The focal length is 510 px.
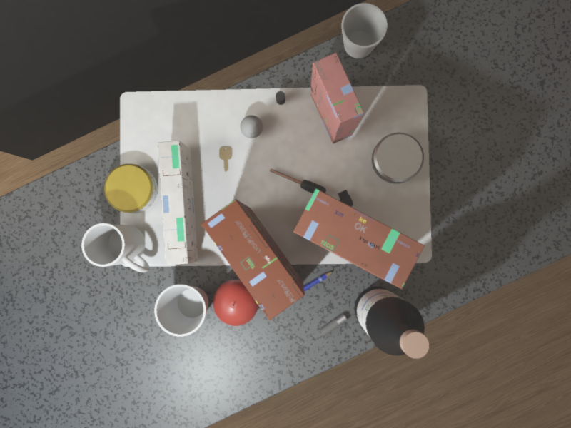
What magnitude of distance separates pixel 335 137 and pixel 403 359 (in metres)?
1.042

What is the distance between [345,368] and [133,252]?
101.4 centimetres

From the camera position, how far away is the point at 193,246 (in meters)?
0.857

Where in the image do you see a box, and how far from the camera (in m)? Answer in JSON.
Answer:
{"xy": [335, 98], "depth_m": 0.731}

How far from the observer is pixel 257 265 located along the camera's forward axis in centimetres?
67.9

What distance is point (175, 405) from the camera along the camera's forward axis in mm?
881

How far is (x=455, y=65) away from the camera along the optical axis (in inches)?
35.27

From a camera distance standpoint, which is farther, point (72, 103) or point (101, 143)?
point (101, 143)

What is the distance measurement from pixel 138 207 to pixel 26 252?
0.752ft

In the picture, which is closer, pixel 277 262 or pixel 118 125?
pixel 277 262

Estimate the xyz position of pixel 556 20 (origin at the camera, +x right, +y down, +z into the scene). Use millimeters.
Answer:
(479, -343, 895)

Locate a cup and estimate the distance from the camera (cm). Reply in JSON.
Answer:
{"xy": [362, 29], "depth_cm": 89.5}

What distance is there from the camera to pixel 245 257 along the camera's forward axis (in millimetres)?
680

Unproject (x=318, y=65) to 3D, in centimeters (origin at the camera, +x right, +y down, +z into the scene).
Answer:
(4.8, -21.6, 73.4)

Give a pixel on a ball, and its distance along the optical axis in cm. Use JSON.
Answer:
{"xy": [251, 126], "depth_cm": 86.0}

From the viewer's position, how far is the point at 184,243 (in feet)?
2.658

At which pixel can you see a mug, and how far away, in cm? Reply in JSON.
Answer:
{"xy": [110, 245], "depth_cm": 89.2}

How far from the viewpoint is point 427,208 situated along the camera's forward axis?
88.4 centimetres

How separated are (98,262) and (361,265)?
42.1cm

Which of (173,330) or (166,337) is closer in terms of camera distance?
(173,330)

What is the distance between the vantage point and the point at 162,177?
0.816 m
